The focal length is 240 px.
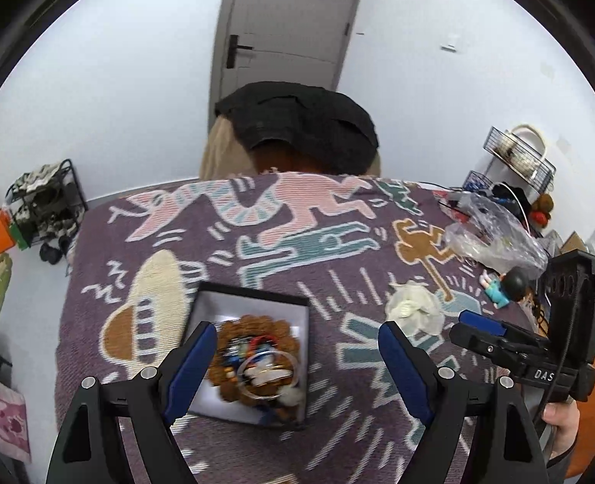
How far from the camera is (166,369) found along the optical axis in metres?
0.07

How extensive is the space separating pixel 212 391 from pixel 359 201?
16.22 inches

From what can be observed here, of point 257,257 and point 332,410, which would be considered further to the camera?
point 257,257

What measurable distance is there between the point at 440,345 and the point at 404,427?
0.412 feet

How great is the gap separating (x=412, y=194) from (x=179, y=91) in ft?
4.65

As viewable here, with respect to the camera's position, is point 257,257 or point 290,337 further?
point 257,257

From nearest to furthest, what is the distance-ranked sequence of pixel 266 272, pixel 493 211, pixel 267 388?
pixel 267 388
pixel 266 272
pixel 493 211

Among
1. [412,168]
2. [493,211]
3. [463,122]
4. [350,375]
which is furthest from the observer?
[412,168]

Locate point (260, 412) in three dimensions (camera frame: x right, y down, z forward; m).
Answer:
(-0.032, 0.148, 0.166)

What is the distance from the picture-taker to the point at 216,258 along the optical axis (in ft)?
0.96

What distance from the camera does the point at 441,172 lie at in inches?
35.55

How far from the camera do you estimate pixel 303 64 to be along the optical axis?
1.27 m

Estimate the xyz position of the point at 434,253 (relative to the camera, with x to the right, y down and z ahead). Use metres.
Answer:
(0.253, 0.018, 0.387)

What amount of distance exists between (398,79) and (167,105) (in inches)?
53.15

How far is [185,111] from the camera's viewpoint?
122.0 centimetres

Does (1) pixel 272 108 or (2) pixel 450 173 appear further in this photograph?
(2) pixel 450 173

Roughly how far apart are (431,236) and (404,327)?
24.3 centimetres

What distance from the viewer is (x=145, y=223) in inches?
12.22

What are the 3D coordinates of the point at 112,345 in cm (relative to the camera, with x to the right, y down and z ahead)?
(-19.9, 10.6, 17.6)

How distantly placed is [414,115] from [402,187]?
0.76 metres

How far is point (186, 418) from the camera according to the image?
0.495 ft

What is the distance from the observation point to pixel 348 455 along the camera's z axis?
0.15m

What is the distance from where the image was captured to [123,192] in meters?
1.37
